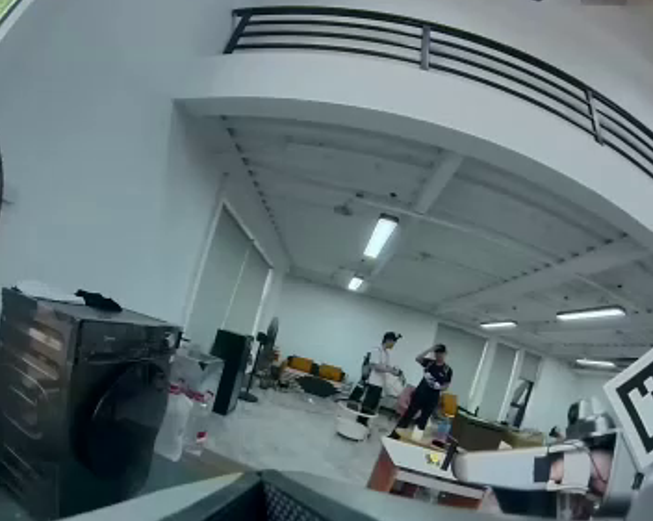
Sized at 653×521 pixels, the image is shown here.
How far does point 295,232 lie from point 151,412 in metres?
4.090

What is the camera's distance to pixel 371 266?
537.6 cm

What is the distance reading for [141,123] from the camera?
158.8 centimetres

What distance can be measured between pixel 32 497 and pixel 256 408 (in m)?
3.468

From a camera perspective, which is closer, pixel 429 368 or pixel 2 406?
pixel 2 406

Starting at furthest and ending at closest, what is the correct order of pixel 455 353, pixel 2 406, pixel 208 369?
pixel 455 353, pixel 208 369, pixel 2 406

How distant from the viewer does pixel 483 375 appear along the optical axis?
19.495 ft

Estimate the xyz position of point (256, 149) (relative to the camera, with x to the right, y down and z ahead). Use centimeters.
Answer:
(-65.9, -115.9, 284.1)

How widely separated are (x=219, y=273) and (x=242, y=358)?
124.8 centimetres

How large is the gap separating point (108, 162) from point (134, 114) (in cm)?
38.4

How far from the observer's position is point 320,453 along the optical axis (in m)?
2.699

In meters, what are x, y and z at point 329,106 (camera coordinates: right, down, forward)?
(0.049, -0.982, 1.803)

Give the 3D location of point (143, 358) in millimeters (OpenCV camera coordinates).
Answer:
(-679, 346, 850)

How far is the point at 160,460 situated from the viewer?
1130 millimetres

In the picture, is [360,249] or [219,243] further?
[360,249]

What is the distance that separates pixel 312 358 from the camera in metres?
5.693

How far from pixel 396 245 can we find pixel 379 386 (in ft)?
7.217

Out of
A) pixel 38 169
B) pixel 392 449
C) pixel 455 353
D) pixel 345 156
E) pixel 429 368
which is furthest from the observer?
pixel 455 353

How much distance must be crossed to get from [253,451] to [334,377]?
3.551 m

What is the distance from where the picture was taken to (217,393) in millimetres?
2955

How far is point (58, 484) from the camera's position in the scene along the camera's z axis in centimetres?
41.8

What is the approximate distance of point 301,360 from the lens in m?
5.636

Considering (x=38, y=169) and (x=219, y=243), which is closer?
(x=38, y=169)
